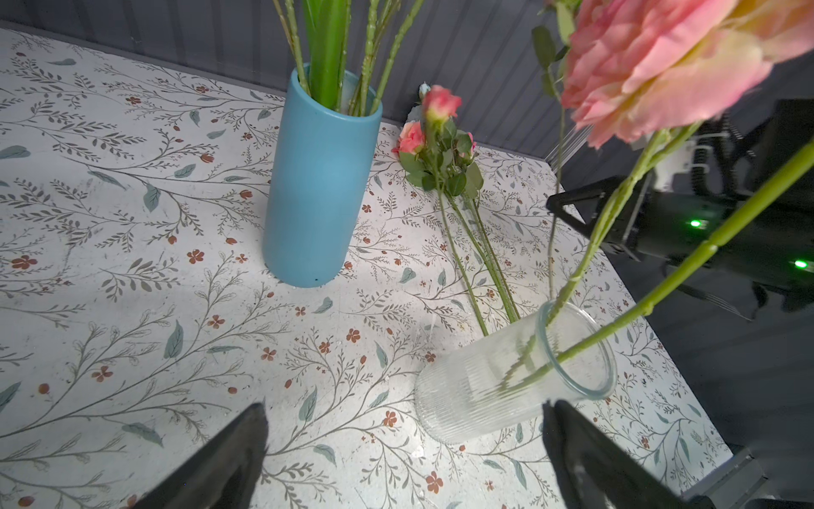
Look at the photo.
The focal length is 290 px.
If a cover slid in from the right edge of the image, would the green stem seen at (640, 310) be hidden after or before the blue vase?
a) after b) before
b)

To push the blue vase toward the green stem seen at (640, 310), should I put my hand on the left or right side of the blue vase, as seen from the camera?
a) right b) left
b)

Which would a lidar pulse from the camera bounce back from sooner: the blue vase or the green stem seen at (640, 310)?
a) the blue vase b) the green stem
b)

Could a small rightward step, from the camera's view, help line the gripper up with the thin stem seen at (298, 57)?
a) no b) yes
a)

After applying np.flipud to the image, which would appear lower, the blue vase or the thin stem seen at (298, 57)?
a) the thin stem b) the blue vase
a)

